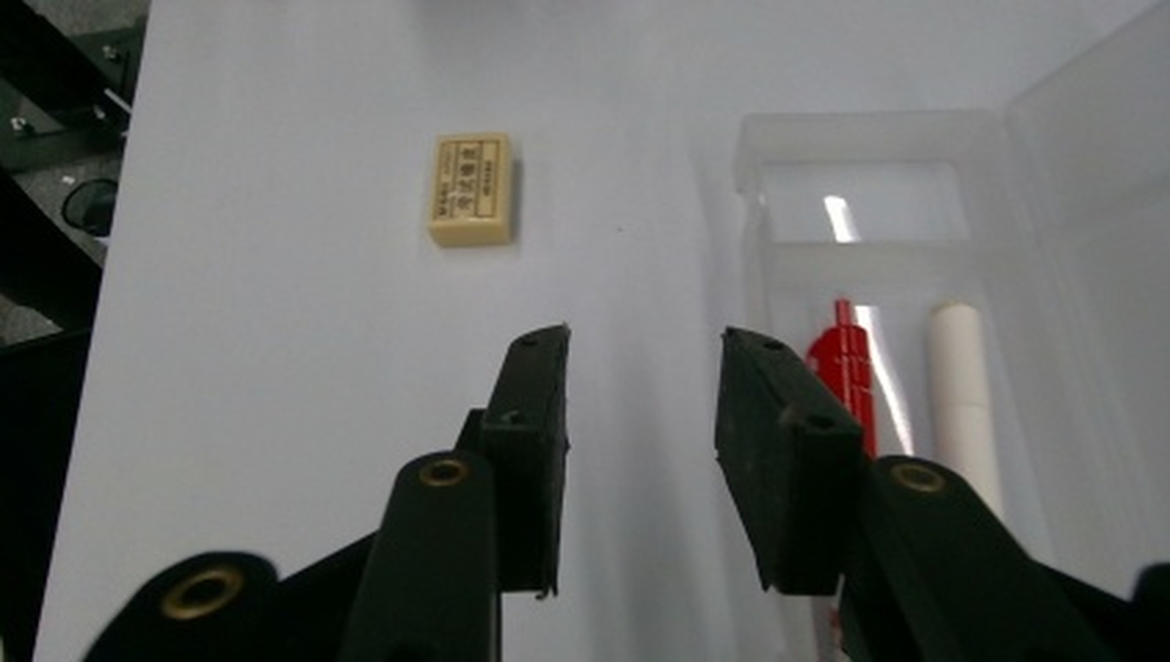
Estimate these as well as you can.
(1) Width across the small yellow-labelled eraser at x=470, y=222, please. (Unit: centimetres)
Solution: 2.3 cm
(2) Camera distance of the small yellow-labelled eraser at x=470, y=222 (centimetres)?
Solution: 17.1 cm
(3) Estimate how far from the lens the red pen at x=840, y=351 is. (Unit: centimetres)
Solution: 15.2 cm
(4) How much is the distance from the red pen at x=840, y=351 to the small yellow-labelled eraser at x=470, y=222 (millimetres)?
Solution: 106 mm
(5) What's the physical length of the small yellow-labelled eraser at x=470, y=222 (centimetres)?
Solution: 3.3 cm
